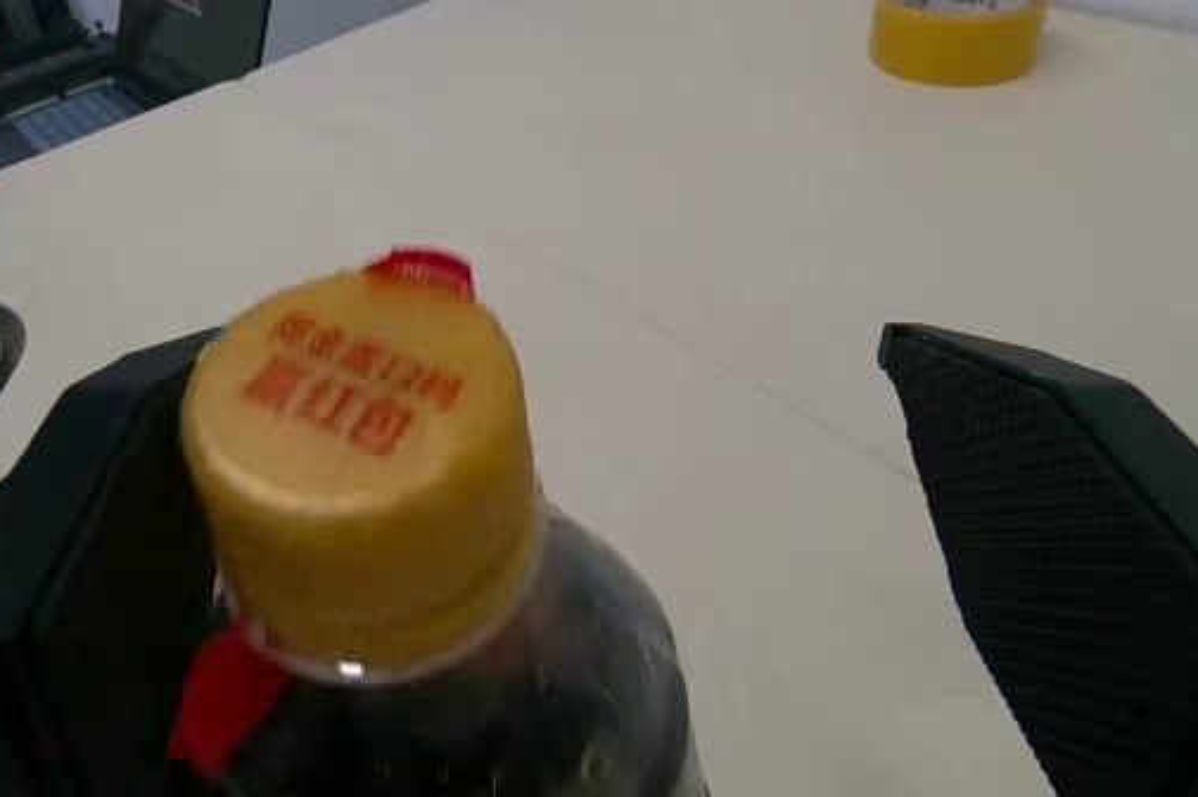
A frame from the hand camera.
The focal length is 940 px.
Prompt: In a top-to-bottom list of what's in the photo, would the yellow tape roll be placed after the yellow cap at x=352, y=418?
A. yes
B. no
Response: B

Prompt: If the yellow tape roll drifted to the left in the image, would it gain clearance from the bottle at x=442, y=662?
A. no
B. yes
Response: A

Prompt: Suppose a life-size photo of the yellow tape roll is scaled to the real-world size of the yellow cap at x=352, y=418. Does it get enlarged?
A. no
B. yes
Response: A

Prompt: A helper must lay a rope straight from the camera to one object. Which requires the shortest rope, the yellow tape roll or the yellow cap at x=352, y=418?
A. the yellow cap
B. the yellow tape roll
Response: A

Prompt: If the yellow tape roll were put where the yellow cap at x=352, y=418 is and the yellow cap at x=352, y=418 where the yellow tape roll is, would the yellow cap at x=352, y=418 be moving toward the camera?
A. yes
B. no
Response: B

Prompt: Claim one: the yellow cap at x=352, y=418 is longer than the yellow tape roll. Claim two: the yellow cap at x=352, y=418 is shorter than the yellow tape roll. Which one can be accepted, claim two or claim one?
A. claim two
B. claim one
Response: A

